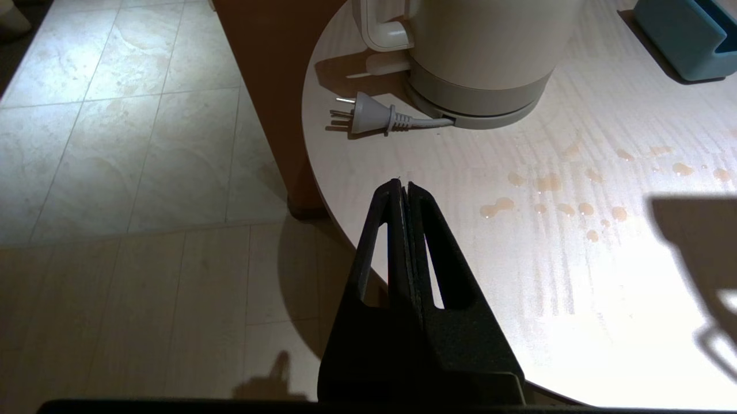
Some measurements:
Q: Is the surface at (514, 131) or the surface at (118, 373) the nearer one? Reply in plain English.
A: The surface at (514, 131) is closest.
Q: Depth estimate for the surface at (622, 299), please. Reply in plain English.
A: It's roughly 10.8 inches from the lens.
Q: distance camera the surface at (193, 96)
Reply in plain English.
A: Looks like 53.6 inches.
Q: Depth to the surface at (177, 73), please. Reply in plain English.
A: Estimated at 55.7 inches.
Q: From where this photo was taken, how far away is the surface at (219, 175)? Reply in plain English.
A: That's 47.5 inches.
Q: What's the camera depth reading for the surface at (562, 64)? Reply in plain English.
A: Estimated at 15.7 inches.
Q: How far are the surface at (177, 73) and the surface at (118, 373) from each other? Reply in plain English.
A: 41.4 inches
